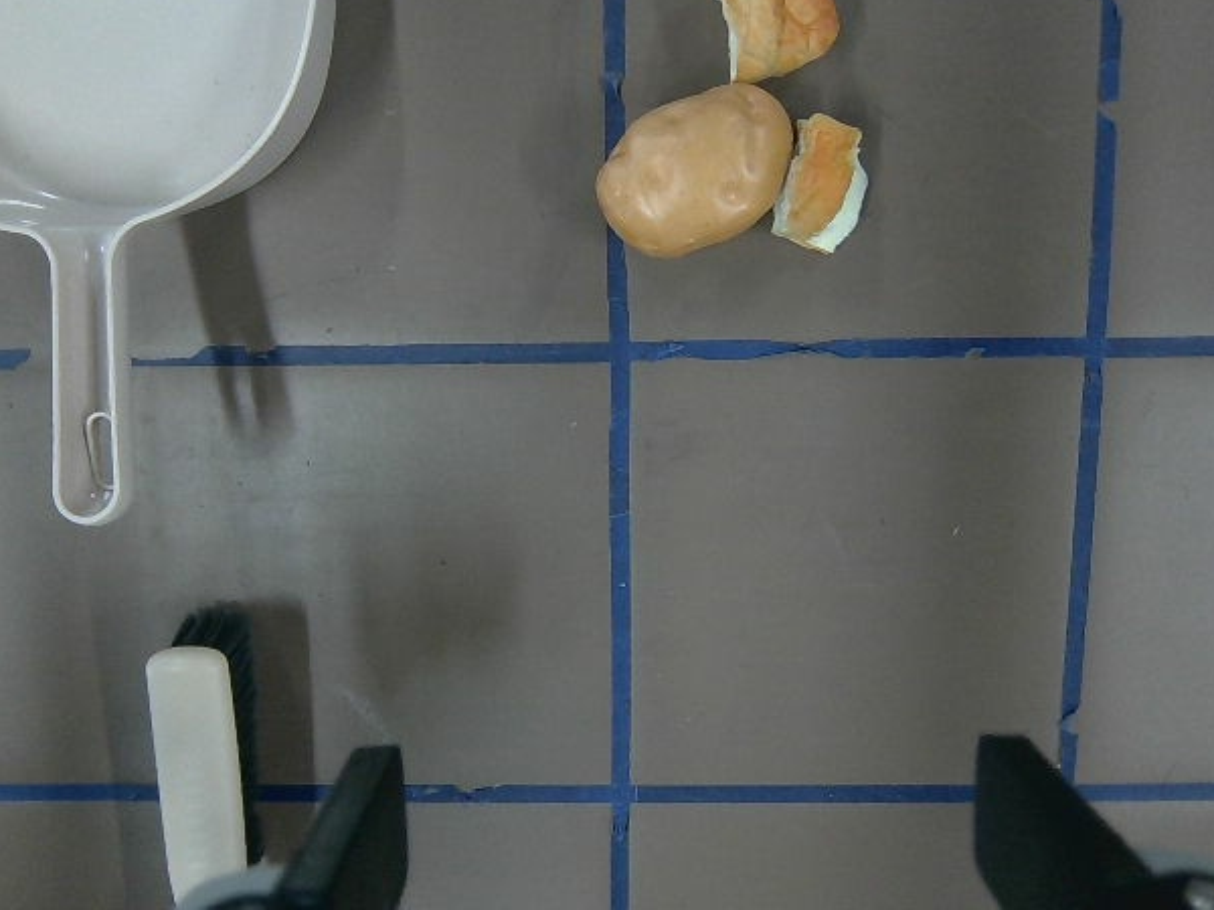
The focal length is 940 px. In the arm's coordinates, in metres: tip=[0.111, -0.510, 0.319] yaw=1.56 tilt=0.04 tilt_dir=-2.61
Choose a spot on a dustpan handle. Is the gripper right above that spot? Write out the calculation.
Dustpan handle: pixel (90, 352)
Where the gripper would land: (651, 487)
Error right in the image ≈ -0.241 m
Error up in the image ≈ 0.075 m
Image right, in the arm's axes = (cos(yaw), sin(yaw)) = (cos(1.56), sin(1.56)) = (0.011, 1.000)
Image up, in the arm's axes = (-sin(yaw), cos(yaw)) = (-1.000, 0.011)
Move = error right × image right + error up × image up = -0.241 × (0.011, 1.000) + 0.075 × (-1.000, 0.011) = (-0.078, -0.240) m
Target = tip + move = (0.111, -0.510) + (-0.078, -0.240) = (0.033, -0.750) m
Distance to move = √((-0.078)² + (-0.240)²) = 0.252 m
Lined up (within 0.02 m)? 0.252 ≥ 0.02, so no
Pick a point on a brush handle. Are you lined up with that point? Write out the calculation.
Brush handle: pixel (189, 678)
Where the gripper would land: (651, 487)
Error right in the image ≈ -0.221 m
Error up in the image ≈ -0.079 m
Image right, in the arm's axes = (cos(yaw), sin(yaw)) = (cos(1.56), sin(1.56)) = (0.011, 1.000)
Image up, in the arm's axes = (-sin(yaw), cos(yaw)) = (-1.000, 0.011)
Move = error right × image right + error up × image up = -0.221 × (0.011, 1.000) + (-0.079) × (-1.000, 0.011) = (0.077, -0.222) m
Target = tip + move = (0.111, -0.510) + (0.077, -0.222) = (0.188, -0.732) m
Distance to move = √(0.077² + (-0.222)²) = 0.235 m
Lined up (within 0.02 m)? 0.235 ≥ 0.02, so no
